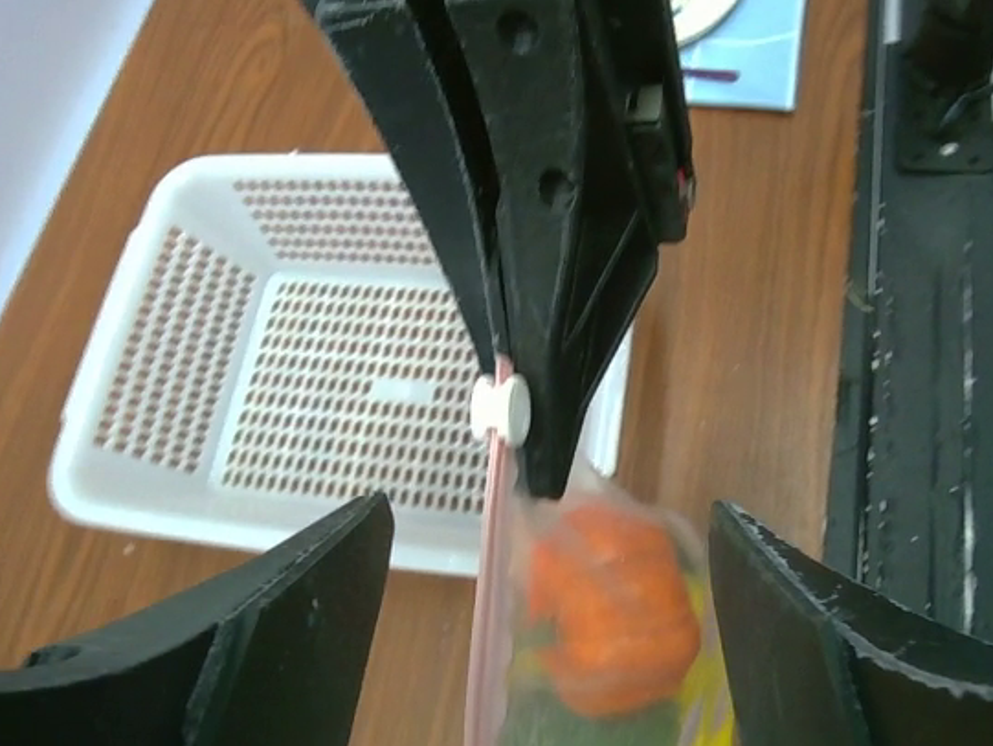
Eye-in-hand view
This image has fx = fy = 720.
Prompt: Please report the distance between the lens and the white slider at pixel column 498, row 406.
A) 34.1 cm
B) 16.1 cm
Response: B

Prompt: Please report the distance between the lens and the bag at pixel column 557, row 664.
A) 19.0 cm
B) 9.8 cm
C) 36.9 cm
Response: A

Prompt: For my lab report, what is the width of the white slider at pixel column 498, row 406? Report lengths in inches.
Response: 0.6 in.

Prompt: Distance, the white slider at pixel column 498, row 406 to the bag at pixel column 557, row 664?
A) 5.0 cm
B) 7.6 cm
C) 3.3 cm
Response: B

